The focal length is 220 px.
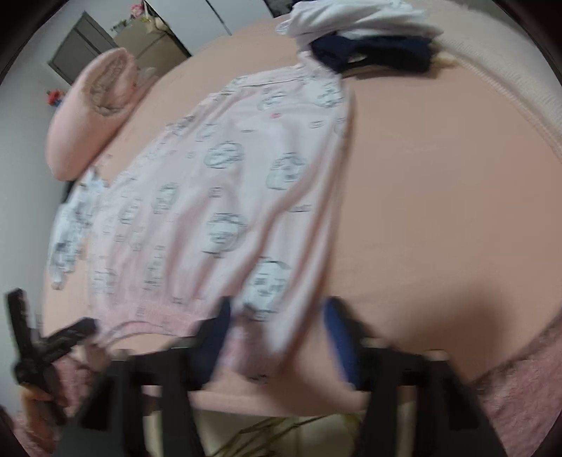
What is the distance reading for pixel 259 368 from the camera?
0.332ft

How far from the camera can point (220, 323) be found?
0.091 m

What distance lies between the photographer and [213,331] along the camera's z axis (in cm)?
8.2

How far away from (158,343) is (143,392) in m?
0.096

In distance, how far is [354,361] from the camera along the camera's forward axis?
0.210ft

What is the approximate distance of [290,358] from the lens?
10.2 cm

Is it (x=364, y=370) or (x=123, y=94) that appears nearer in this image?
(x=364, y=370)

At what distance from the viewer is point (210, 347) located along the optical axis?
0.075 m

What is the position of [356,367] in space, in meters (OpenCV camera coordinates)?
(0.026, 0.043, 0.062)

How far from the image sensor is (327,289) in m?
0.109

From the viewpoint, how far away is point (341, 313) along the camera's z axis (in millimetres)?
90

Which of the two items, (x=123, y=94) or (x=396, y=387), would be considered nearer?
(x=396, y=387)

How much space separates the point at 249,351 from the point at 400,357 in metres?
0.078

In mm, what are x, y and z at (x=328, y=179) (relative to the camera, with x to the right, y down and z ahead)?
(29, -39, 128)

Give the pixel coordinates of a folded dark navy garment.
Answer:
(379,52)

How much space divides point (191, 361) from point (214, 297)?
0.203ft

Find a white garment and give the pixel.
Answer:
(358, 17)

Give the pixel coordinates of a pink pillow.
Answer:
(91, 112)

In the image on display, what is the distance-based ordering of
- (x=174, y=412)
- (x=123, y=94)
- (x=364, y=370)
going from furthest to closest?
(x=123, y=94) > (x=364, y=370) > (x=174, y=412)

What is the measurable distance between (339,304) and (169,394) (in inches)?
3.19
